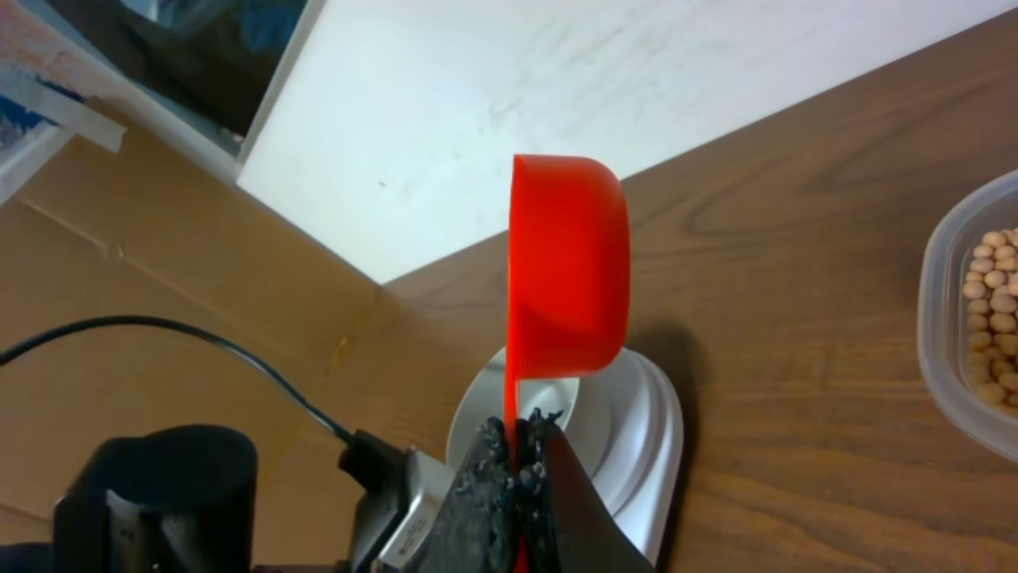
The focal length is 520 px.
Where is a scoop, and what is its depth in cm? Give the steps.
Pixel: (567, 207)
Edges: (566, 376), (572, 158)
Size in pixels = sqrt((572 - 566)^2 + (376 - 158)^2) = 218 px
Real size: about 4.3 cm
Distance from the camera = focal length * real size / size in pixels = 520 * 4.3 / 218 = 10.3 cm
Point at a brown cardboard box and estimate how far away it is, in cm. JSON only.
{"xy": [132, 237], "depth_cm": 88.6}
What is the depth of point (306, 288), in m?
1.038
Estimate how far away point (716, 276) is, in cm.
38.2
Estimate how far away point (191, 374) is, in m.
0.899
